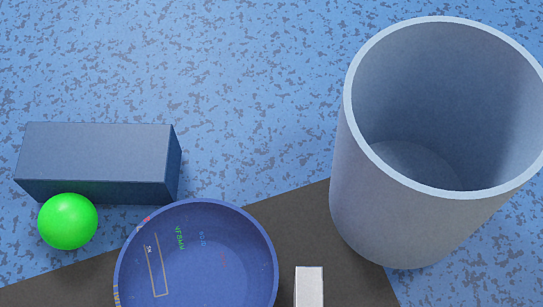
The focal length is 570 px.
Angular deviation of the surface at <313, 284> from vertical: 90°
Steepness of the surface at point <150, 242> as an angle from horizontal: 48°
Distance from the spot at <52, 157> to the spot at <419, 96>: 271mm
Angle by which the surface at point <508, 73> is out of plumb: 0°
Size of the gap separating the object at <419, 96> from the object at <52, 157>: 120mm
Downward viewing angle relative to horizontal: 64°
